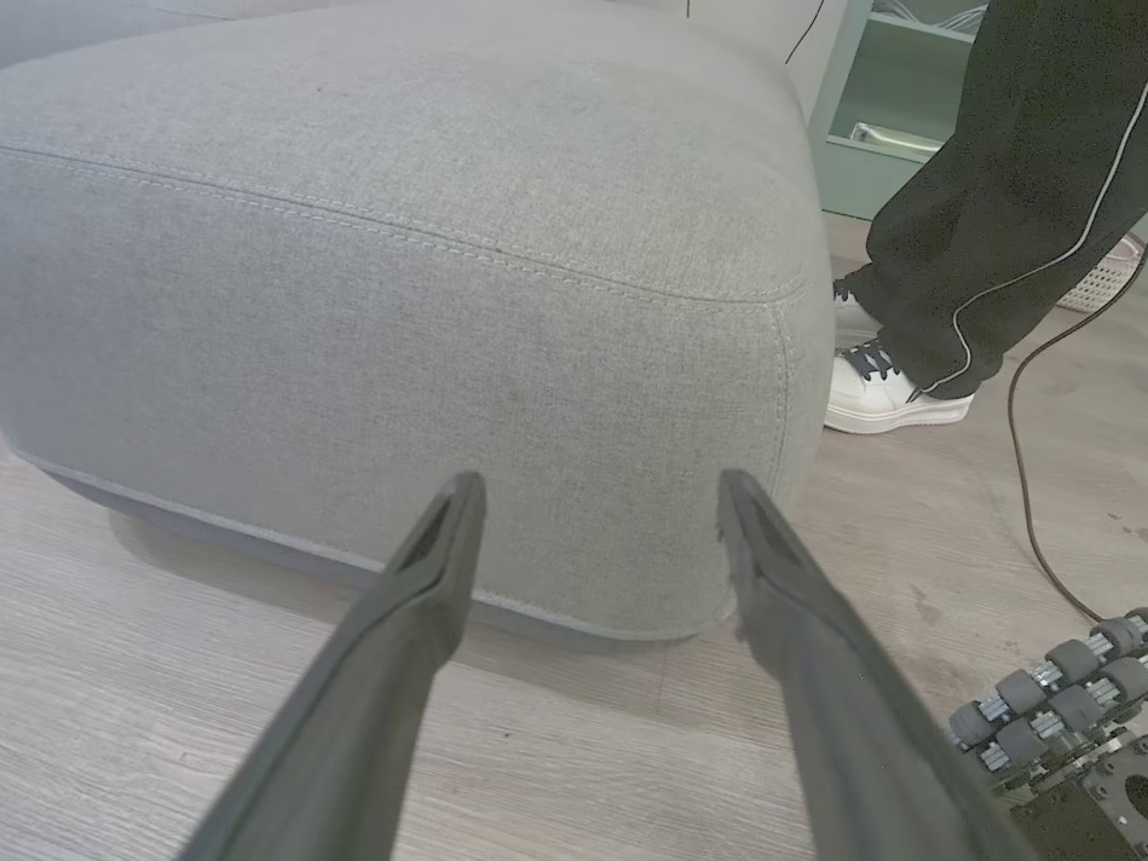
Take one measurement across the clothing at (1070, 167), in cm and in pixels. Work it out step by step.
Real span ≈ 21.6 cm
Opposite edges: (963, 90), (1140, 218)
Span in the image = √((1140 - 963)² + (218 - 90)²) = 218 px
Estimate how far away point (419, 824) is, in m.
0.37
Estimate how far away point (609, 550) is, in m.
0.32
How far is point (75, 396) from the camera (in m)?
0.34
